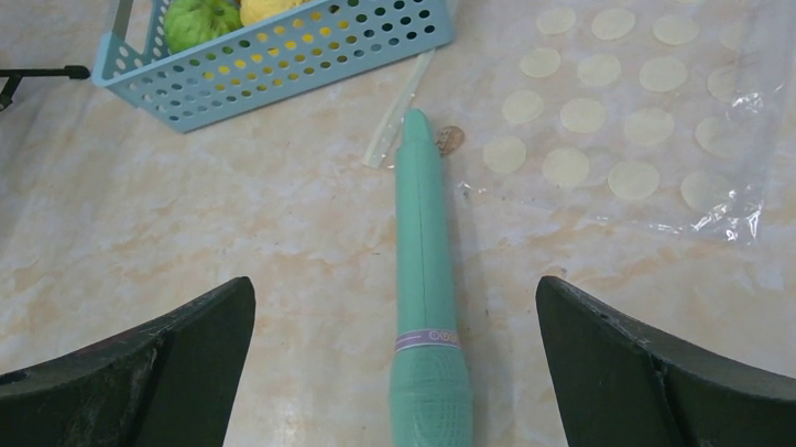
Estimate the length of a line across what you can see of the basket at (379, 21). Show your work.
Real size ≈ 28.6 cm
Edges: (100, 42), (445, 42)
Size in pixels = 445 - 100 = 345 px
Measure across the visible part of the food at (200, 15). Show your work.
Real size ≈ 6.2 cm
Edges: (164, 29), (231, 4)
Size in pixels = sqrt((231 - 164)^2 + (29 - 4)^2) = 72 px
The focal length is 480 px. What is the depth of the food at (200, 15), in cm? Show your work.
Depth = focal length * real size / size in pixels = 480 * 6.2 / 72 = 41.3 cm
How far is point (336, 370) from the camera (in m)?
0.304
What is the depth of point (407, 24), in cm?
36.4
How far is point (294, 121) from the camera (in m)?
0.408
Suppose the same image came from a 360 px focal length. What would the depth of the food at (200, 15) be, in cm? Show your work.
Depth = focal length * real size / size in pixels = 360 * 6.2 / 72 = 31.0 cm
